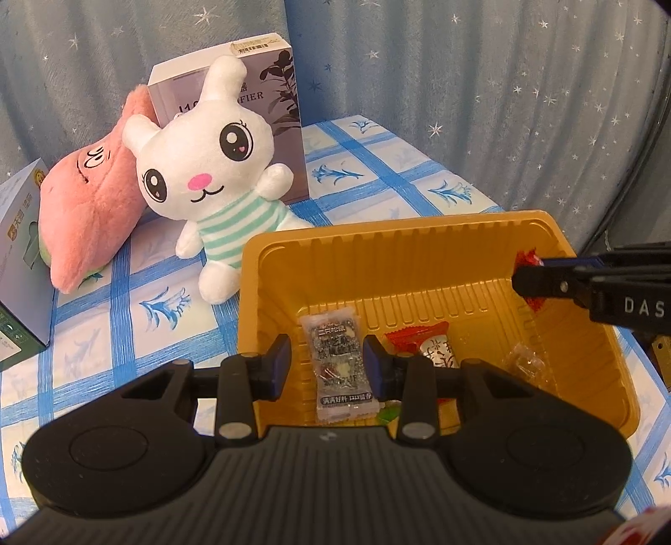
(1) Point to a grey box, then give the depth in cm.
Solution: 276,109, 27.1 centimetres
(2) Given the point at 175,347 and the point at 381,27, return the one closer to the camera.
Solution: The point at 175,347
(3) Any white plush rabbit in view?
Solution: Yes
(4) Does the photo show a pink plush?
Solution: Yes
(5) Check whether the distance from the camera to the point at 559,302 exceeds 11 centimetres.
Solution: Yes
